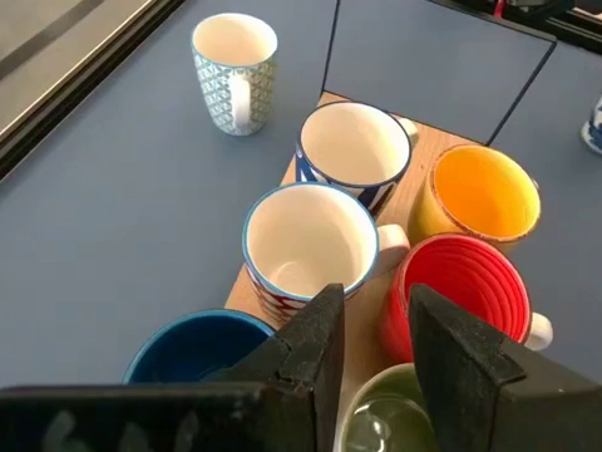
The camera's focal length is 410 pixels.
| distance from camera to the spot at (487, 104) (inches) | 21.4 |
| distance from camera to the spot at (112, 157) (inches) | 17.9 |
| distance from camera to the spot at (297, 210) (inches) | 11.0 |
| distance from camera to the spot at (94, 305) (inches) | 14.8 |
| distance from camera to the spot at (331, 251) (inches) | 11.9 |
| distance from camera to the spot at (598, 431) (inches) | 1.5 |
